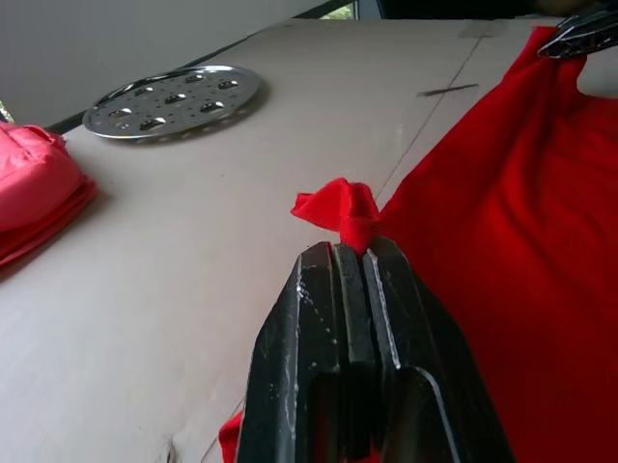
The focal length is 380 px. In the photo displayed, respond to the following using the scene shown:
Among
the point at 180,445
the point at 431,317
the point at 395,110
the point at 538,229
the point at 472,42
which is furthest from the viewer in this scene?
the point at 472,42

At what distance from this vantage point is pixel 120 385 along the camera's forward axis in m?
0.17

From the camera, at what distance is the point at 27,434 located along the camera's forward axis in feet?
0.50

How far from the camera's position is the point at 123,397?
164 millimetres

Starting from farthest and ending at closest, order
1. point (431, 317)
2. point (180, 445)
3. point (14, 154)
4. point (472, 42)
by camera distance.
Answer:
point (472, 42) > point (14, 154) > point (180, 445) > point (431, 317)

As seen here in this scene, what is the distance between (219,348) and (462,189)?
6.54 inches

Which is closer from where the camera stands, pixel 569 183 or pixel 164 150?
pixel 569 183

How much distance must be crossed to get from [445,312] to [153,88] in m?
0.49

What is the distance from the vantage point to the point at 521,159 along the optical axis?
253 mm

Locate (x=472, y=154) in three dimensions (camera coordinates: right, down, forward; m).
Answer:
(0.108, -0.050, 0.252)

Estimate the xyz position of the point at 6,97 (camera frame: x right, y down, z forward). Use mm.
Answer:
(-357, -156, 441)

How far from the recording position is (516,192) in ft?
0.76

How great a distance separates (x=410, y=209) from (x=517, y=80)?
0.17 m

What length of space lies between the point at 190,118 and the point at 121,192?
4.78 inches

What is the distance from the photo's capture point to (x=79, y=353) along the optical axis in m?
0.18

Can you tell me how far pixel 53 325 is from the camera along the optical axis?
200 millimetres

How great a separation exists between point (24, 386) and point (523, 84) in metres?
0.37

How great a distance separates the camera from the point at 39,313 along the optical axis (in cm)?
20.7

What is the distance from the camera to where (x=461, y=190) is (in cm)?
23.1

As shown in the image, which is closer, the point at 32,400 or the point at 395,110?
the point at 32,400

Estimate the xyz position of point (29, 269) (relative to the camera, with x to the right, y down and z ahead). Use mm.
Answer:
(-176, 25, 236)

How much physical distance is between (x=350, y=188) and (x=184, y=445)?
122 millimetres

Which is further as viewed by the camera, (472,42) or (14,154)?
(472,42)
